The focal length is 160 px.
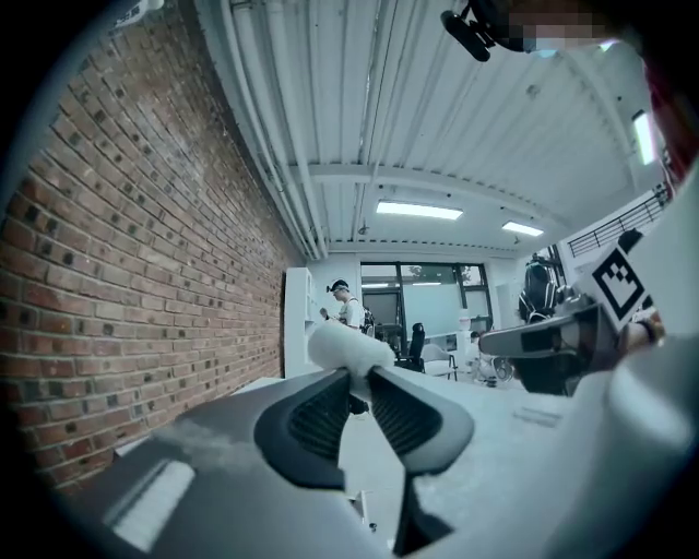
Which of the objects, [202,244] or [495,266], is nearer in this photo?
[202,244]

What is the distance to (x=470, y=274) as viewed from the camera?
142.52 inches

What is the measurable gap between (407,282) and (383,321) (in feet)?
3.36

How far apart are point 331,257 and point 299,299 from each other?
1.68 m

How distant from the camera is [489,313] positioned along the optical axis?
131.14 inches

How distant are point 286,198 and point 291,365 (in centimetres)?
184.0

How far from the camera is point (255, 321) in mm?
1266

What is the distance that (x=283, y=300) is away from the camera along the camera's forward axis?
1.97m

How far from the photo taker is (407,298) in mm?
3487

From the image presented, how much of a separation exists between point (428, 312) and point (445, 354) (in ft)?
4.28

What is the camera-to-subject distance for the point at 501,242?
310.4 cm

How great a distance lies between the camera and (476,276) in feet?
11.84

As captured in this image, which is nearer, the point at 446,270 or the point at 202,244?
the point at 202,244

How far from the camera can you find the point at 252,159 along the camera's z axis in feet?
3.55

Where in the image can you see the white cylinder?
[347,349]

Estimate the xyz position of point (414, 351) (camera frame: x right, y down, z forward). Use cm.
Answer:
(101.7, 109.0, 249.6)

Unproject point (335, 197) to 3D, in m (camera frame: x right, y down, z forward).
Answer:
(-0.226, -1.213, 2.122)

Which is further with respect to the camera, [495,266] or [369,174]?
[495,266]
